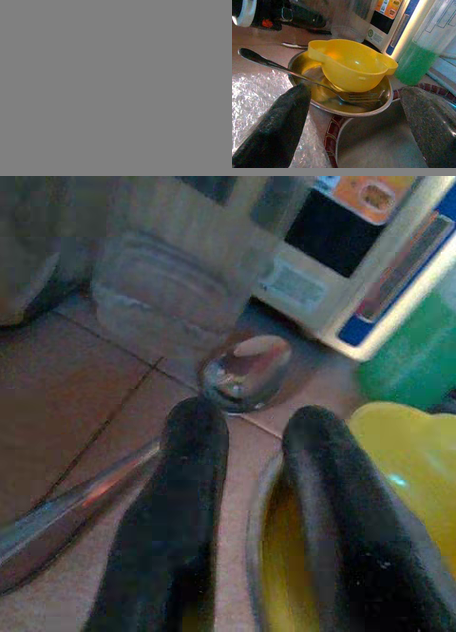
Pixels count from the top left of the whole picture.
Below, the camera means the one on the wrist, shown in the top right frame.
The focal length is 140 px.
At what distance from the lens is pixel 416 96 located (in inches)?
3.24

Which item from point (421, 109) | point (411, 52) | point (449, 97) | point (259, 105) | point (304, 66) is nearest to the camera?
point (421, 109)

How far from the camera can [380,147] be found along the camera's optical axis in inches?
13.13

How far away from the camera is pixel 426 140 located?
0.237 feet

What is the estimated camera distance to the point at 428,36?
248 mm

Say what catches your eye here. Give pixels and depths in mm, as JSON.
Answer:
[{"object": "fork", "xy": [295, 73], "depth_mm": 183}]

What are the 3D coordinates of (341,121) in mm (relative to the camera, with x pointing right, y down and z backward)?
(-2, 55, -195)

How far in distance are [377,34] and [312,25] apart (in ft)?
0.612

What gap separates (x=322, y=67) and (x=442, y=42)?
0.699 feet

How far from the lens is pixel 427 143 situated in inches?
2.84

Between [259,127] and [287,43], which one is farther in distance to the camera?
[287,43]

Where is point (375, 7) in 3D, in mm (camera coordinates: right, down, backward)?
(76, -175, -331)

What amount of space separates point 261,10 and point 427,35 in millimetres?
259

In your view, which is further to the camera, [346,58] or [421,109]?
[346,58]

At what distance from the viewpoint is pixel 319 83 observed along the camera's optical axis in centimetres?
20.2

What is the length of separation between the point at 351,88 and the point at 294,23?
120 millimetres

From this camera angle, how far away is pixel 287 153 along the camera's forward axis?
0.217 feet

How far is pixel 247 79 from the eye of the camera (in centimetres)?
18.3
